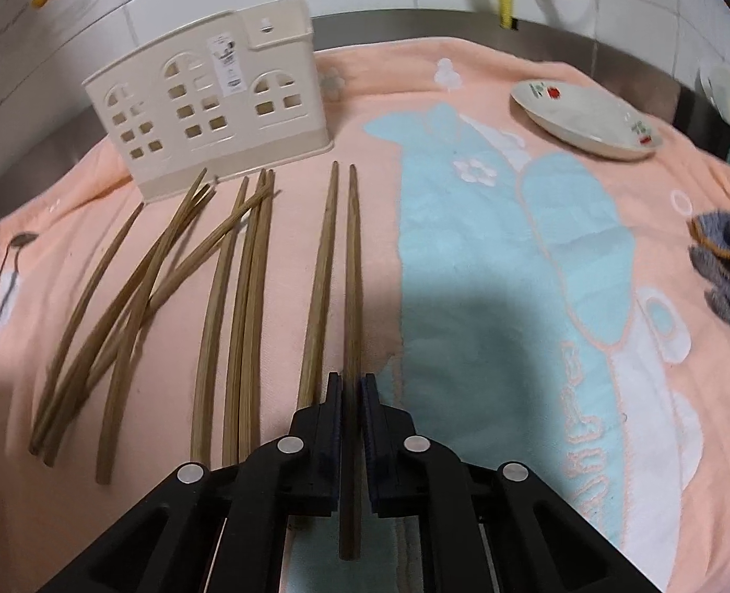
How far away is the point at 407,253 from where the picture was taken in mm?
172

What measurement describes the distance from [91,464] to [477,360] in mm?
201

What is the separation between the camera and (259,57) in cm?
17.5

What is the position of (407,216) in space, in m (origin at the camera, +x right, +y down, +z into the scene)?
(0.026, -0.048, 0.191)

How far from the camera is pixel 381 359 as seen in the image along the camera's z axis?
0.445 feet

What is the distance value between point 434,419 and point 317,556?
0.228 ft

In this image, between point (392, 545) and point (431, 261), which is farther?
point (431, 261)

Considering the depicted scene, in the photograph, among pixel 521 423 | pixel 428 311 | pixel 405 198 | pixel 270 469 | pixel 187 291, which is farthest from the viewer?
pixel 405 198

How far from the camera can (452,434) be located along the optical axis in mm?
112

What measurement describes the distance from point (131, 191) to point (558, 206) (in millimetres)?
397

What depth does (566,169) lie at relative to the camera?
0.218 metres

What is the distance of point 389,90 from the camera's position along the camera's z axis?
0.318 meters

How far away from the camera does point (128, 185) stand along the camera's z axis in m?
0.281

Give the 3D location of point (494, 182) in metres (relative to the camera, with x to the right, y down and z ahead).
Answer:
(0.094, -0.082, 0.210)

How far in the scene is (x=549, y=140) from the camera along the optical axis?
0.829 feet

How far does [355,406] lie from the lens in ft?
0.397

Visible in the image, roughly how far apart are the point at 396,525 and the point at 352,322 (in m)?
0.089

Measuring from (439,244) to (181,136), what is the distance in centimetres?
21.5

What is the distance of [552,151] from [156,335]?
0.341 m

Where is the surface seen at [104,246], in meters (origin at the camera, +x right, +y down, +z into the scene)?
(-0.228, -0.046, 0.213)

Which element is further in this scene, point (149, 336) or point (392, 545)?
point (149, 336)

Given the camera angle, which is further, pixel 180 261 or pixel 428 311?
pixel 180 261

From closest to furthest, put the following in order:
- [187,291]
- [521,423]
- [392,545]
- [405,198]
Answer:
[392,545] < [521,423] < [187,291] < [405,198]
